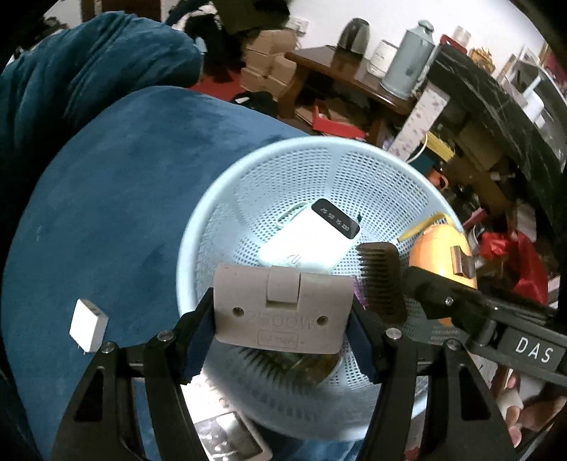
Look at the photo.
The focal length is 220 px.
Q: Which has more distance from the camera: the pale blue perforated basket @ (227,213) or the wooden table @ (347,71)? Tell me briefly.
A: Looks like the wooden table.
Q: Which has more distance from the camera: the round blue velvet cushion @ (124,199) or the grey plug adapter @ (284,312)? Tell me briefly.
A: Looks like the round blue velvet cushion.
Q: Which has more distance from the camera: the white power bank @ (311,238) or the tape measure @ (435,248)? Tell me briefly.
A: Looks like the white power bank.
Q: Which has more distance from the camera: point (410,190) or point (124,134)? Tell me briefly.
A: Looks like point (124,134).
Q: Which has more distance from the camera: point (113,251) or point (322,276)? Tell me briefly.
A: Looks like point (113,251).
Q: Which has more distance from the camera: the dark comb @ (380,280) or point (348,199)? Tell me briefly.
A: Looks like point (348,199).
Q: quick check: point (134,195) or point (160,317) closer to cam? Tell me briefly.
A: It's point (160,317).
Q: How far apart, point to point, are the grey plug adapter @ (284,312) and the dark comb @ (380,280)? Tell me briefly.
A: Around 6.0 in.
